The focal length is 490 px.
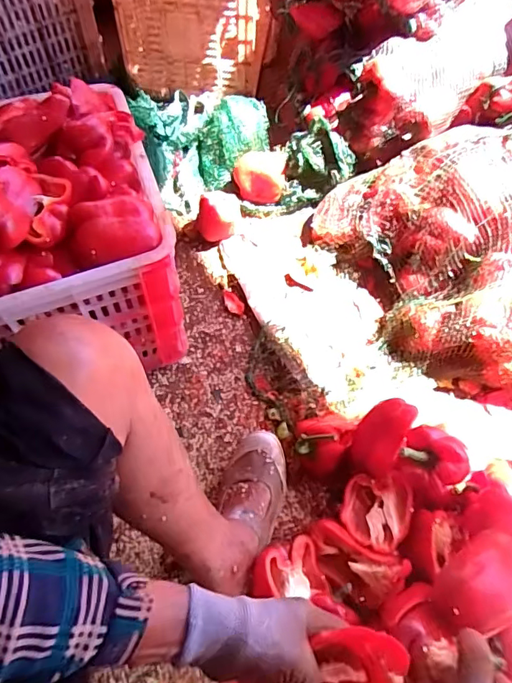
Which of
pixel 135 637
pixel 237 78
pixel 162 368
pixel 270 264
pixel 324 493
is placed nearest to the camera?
pixel 135 637

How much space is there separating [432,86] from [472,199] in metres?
0.27

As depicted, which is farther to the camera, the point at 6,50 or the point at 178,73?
the point at 178,73

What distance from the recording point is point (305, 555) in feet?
2.21

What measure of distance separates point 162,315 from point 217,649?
434 mm

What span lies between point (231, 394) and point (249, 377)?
0.04 m

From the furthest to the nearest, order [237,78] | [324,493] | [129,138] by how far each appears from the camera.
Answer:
[237,78] → [324,493] → [129,138]

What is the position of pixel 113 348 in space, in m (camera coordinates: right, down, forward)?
(-0.120, 0.005, 0.410)

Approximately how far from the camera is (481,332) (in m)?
0.72

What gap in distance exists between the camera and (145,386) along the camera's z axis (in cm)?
44.7

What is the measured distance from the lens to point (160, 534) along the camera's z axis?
51.1cm

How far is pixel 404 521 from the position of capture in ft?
2.13

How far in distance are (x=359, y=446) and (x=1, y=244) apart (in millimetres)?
526

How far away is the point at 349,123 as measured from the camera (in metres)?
0.92

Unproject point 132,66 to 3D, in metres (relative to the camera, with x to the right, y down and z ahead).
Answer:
(-0.276, -0.616, 1.062)

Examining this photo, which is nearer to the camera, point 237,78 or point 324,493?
point 324,493

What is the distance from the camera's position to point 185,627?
14.38 inches

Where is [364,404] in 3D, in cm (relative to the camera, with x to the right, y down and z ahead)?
(16.8, 9.7, 78.1)

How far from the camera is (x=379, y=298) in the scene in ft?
2.89

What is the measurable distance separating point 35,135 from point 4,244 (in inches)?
7.02

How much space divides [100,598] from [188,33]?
3.417 feet

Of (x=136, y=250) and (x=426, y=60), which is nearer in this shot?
(x=136, y=250)

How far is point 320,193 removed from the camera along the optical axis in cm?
97.3
